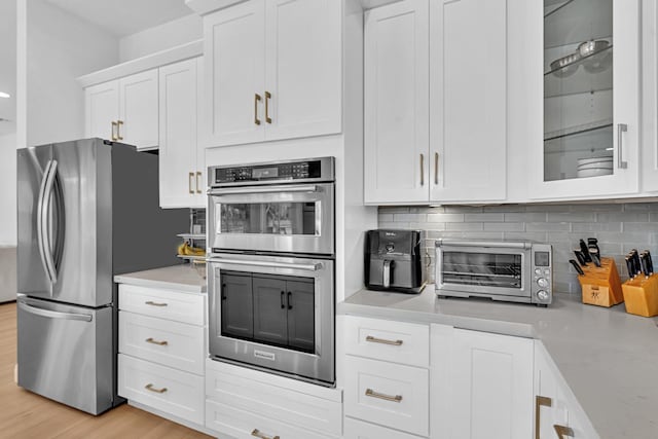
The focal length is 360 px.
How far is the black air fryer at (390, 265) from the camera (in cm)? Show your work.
Opposite edges: (393, 229), (393, 291)
Actual size ≈ 32.1 cm
Size in the image = 291 - 229 = 62 px
Depth = focal length * actual size / size in the image = 360 * 32.1 / 62 = 186.4 cm
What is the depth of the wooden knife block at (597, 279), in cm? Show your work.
Opposite edges: (605, 257), (605, 307)
Actual size ≈ 22.5 cm
Size in the image = 307 - 257 = 50 px
Depth = focal length * actual size / size in the image = 360 * 22.5 / 50 = 162.0 cm
